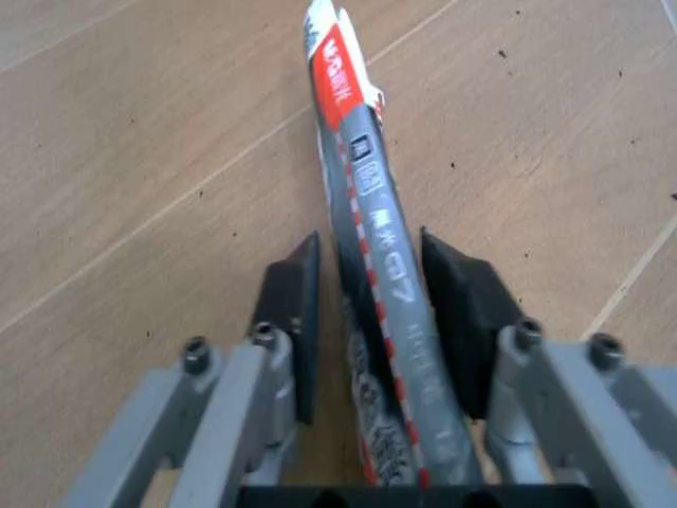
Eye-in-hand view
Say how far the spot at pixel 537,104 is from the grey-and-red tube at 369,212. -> 12.7cm
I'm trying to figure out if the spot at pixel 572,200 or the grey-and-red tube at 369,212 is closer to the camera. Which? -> the grey-and-red tube at 369,212
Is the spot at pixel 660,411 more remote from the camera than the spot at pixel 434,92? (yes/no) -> no
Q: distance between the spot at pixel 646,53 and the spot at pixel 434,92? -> 12.5cm
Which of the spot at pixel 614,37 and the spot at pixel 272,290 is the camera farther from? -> the spot at pixel 614,37
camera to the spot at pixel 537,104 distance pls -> 18.1cm
